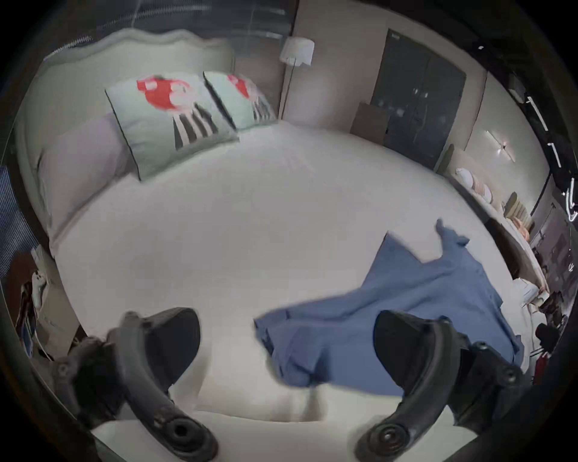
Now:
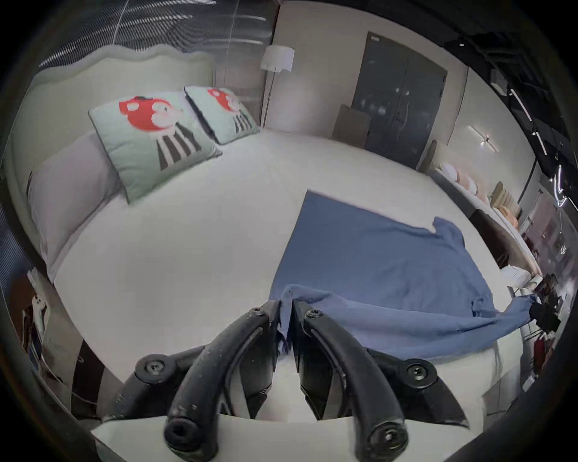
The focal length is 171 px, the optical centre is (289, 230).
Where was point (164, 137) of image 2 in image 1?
[181, 116]
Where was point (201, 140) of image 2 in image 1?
[218, 123]
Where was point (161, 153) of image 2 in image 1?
[177, 132]
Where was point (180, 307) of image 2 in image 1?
[182, 287]
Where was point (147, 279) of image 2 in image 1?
[149, 255]
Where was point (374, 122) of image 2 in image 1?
[392, 122]
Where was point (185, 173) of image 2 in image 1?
[201, 155]
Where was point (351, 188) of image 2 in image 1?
[370, 181]
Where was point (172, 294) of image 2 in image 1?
[175, 272]
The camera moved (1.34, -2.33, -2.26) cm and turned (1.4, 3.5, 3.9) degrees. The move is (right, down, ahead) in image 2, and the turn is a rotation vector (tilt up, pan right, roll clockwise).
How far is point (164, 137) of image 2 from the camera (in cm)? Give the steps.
Same point in image 1: (181, 116)
Lens distortion: too large to triangulate
Estimated depth: about 38.5 cm
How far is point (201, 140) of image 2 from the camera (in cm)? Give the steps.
Same point in image 1: (218, 123)
Lens distortion: too large to triangulate
Estimated depth: about 50.7 cm
